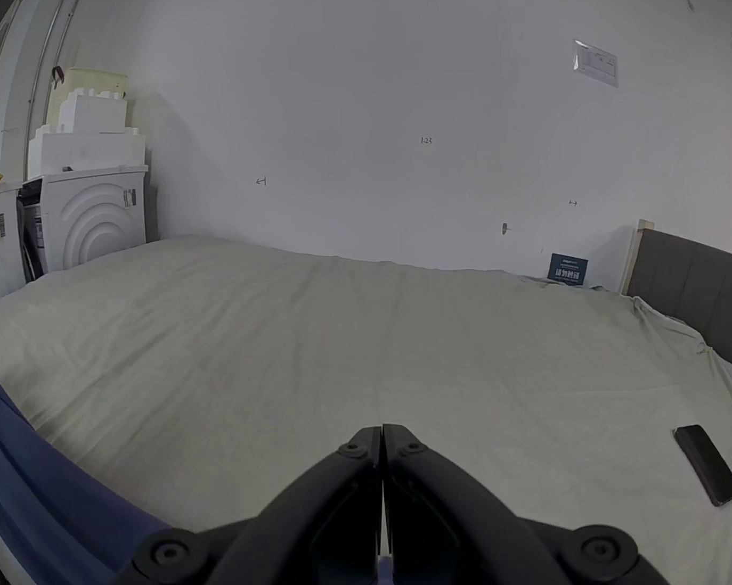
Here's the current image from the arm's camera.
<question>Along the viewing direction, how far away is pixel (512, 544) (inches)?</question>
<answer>1.5 in.</answer>
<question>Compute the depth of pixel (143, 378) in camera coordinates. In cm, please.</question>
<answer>34.9 cm.</answer>
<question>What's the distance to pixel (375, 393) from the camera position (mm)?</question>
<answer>391 mm.</answer>
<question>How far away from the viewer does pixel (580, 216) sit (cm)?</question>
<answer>99.0 cm.</answer>
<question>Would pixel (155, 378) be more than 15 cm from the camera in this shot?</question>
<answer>Yes.</answer>
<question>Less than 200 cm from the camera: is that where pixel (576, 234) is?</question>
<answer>Yes.</answer>
